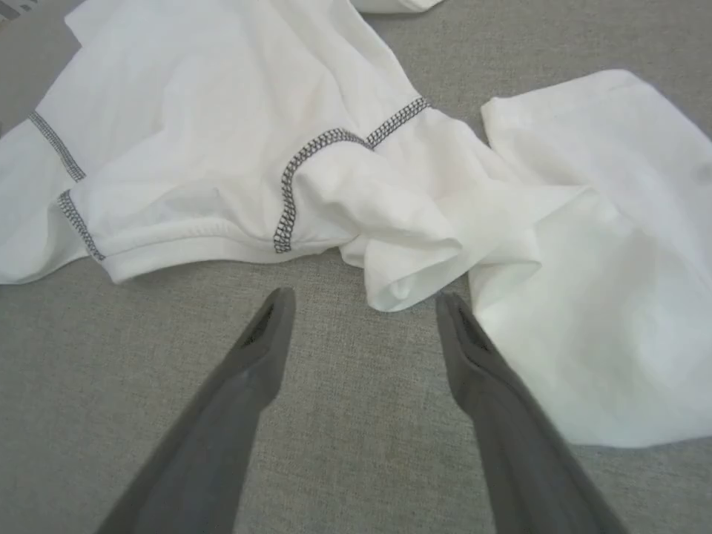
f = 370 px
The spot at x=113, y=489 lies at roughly 6.7 inches from the camera.
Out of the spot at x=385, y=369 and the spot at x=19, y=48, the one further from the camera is the spot at x=19, y=48.
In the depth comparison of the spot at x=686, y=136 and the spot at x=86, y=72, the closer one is the spot at x=686, y=136.
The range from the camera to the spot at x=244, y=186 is 6.7 inches.
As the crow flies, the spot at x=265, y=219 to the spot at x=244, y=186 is 1.0 inches.
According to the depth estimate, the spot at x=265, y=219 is 6.2 inches from the camera.
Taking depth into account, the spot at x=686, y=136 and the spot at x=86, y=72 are 15.4 inches apart.
